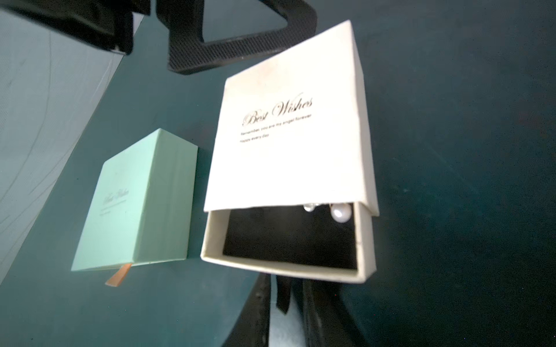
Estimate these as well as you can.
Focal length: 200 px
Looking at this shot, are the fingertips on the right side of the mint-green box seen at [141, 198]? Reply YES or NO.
YES
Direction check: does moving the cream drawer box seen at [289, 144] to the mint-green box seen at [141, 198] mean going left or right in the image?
left
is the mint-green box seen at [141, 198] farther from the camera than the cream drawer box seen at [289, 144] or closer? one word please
farther
